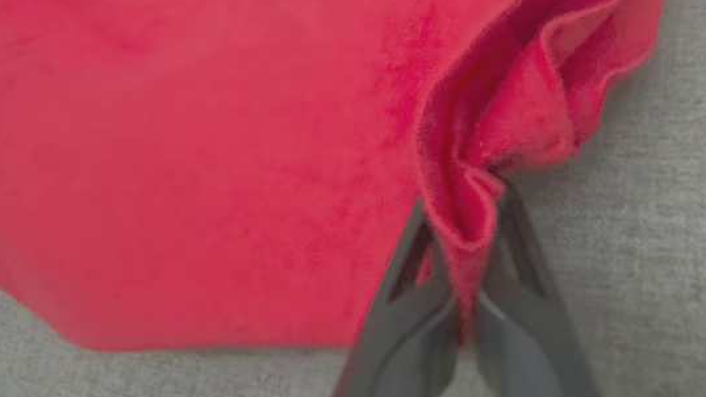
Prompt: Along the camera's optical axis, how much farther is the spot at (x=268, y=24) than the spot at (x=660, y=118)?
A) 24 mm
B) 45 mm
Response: B

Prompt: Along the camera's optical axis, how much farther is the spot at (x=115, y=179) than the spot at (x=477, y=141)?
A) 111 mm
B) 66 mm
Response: B

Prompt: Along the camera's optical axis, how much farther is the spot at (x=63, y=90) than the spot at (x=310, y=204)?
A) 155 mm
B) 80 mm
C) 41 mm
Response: C

